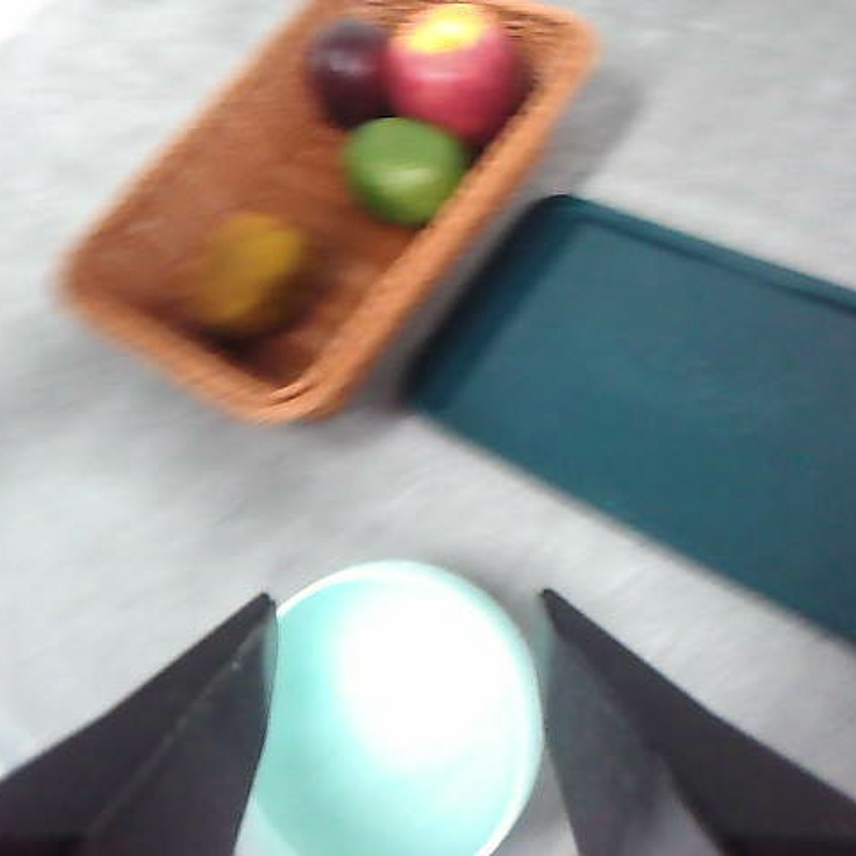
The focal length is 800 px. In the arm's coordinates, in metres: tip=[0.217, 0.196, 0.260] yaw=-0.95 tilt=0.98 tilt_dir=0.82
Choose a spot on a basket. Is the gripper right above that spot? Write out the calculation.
Basket: pixel (263, 150)
Going straight down, the gripper lands at: (568, 824)
Offset right in the image ≈ -0.141 m
Offset up in the image ≈ 0.371 m
Image right, in the arm's axes = (cos(yaw), sin(yaw)) = (cos(-0.95), sin(-0.95)) = (0.582, -0.813)
Image up, in the arm's axes = (-sin(yaw), cos(yaw)) = (0.813, 0.582)
Move = offset right × image right + offset up × image up = -0.141 × (0.582, -0.813) + 0.371 × (0.813, 0.582) = (0.220, 0.331) m
Goal = tip + move = (0.217, 0.196) + (0.220, 0.331) = (0.437, 0.527) m
Distance to move = √(0.220² + 0.331²) = 0.397 m
Lined up (within 0.02 m)? 0.397 ≥ 0.02, so no
